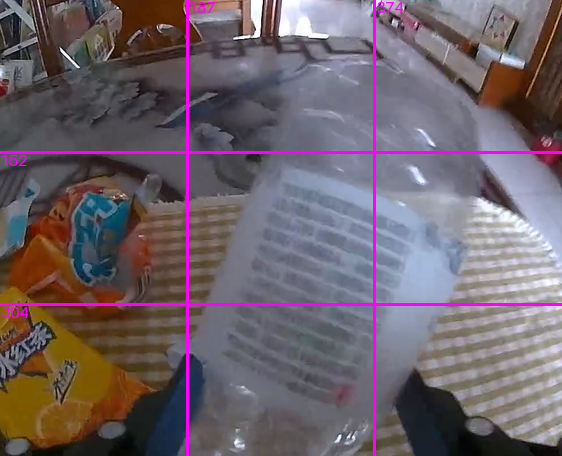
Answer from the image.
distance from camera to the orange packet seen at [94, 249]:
15 centimetres
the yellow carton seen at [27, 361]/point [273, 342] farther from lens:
the yellow carton seen at [27, 361]
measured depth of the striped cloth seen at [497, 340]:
17 centimetres
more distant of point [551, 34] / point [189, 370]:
point [551, 34]
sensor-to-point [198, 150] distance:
28 centimetres
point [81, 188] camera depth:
16 centimetres
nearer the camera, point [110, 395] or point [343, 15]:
point [110, 395]
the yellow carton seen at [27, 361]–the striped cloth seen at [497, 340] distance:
24 centimetres
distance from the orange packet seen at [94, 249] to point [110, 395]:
7 centimetres
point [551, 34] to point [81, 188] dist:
265 centimetres
